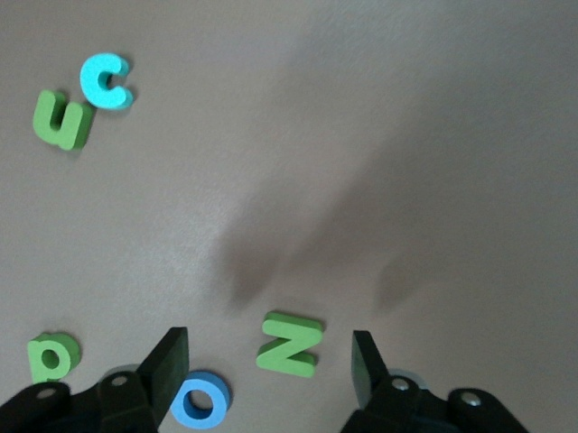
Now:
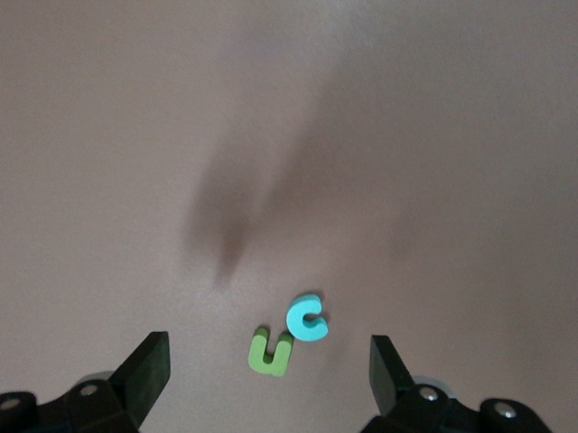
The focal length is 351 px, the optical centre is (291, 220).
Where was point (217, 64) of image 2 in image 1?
out of view
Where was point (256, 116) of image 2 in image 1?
out of view
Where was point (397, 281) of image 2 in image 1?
[220, 56]
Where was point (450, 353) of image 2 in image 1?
[273, 162]
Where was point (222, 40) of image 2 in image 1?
out of view
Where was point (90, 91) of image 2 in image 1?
out of view
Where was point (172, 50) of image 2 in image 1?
out of view
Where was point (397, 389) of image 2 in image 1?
on the gripper
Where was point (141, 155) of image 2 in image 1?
out of view
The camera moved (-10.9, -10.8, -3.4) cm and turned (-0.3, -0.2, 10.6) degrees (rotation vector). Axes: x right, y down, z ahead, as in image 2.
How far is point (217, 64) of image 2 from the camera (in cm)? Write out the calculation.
Same point in image 1: out of view, so can't triangulate
Depth ≈ 18.3 cm
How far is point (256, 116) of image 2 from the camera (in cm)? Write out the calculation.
Same point in image 1: out of view, so can't triangulate
Depth ≈ 18.7 cm
